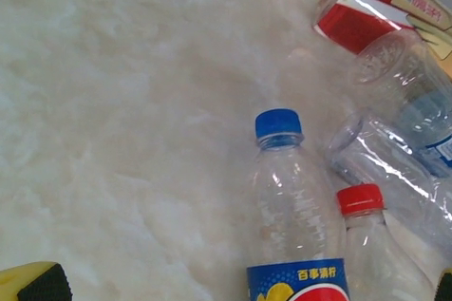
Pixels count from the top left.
Q: Should the gripper move down or up in the image to stay away from the red-capped bottle at <383, 296>?
A: up
Q: Looking at this image, is the red-capped bottle at <383, 296> placed to the right or the left of the blue-capped Pepsi bottle at <302, 296>?
A: right
Q: gripper goes 4cm forward, fingertips past the red-capped bottle at <383, 296>? True or false?
A: false
